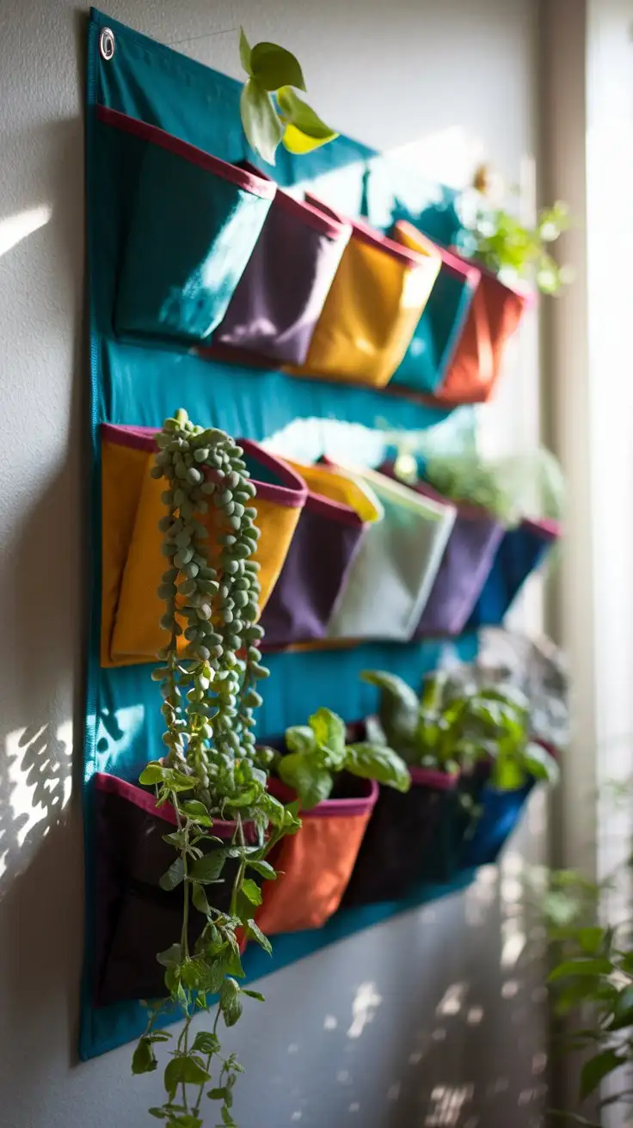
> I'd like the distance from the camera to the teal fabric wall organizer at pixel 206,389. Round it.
That's 5 ft.
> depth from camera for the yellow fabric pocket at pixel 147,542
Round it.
Around 4 ft.
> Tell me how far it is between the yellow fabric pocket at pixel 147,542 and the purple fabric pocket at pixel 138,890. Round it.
About 1 ft apart.
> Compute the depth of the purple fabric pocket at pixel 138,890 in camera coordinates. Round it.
Looks like 4 ft.
